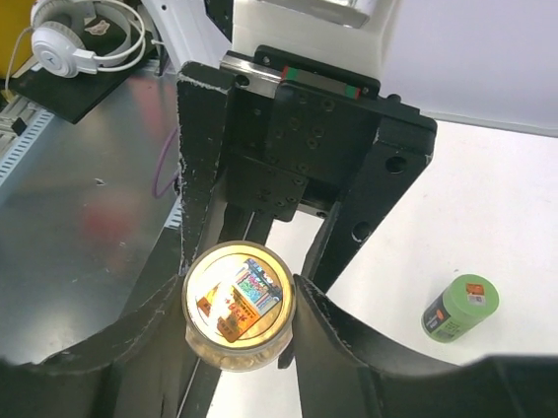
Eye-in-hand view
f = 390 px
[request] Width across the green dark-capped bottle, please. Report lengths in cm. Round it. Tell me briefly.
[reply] Somewhere near 5 centimetres.
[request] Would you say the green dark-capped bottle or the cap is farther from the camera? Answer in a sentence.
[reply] The green dark-capped bottle, it's more distant.
